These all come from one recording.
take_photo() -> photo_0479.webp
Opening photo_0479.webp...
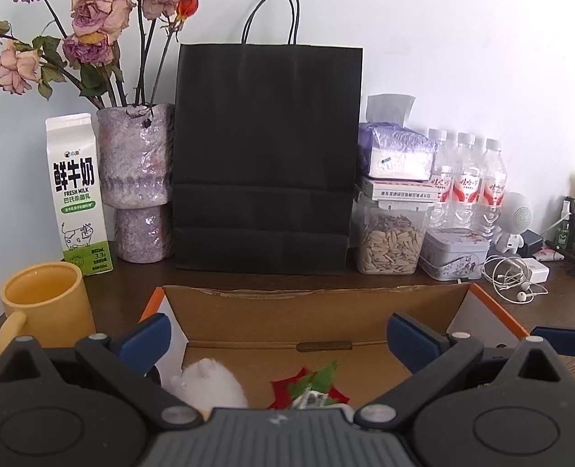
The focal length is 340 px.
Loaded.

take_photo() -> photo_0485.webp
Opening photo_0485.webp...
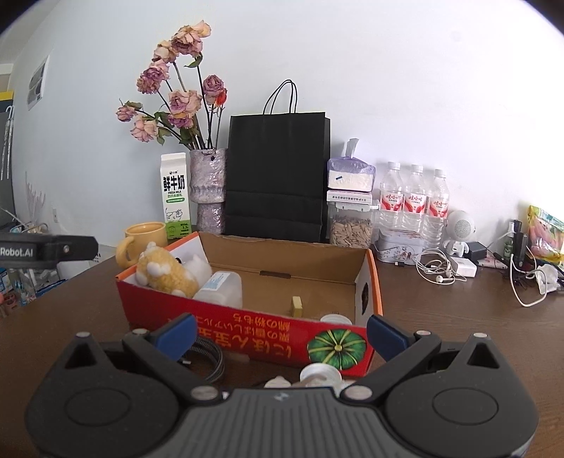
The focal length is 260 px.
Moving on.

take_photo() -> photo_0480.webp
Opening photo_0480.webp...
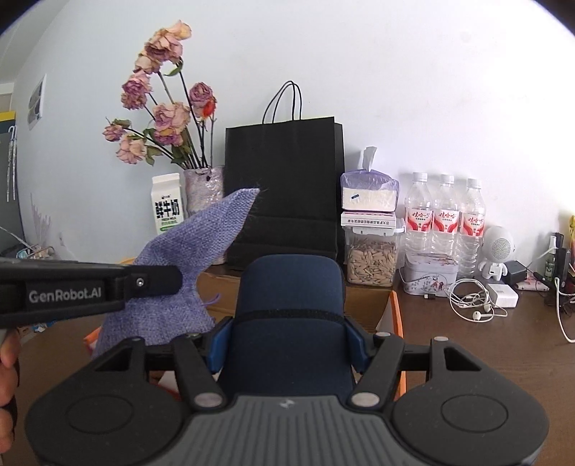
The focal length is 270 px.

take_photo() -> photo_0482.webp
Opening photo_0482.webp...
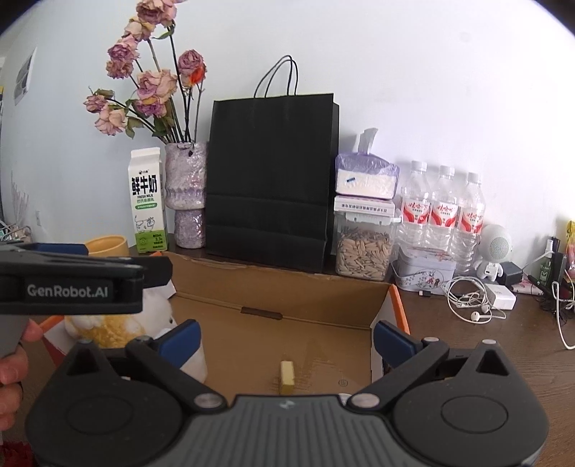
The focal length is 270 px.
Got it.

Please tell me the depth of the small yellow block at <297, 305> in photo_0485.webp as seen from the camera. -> Around 356 millimeters.
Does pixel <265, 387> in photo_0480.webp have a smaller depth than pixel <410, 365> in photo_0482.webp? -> No.
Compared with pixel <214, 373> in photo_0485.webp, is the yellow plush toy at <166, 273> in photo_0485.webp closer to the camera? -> No.
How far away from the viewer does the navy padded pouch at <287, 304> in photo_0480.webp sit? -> Around 130 millimeters.
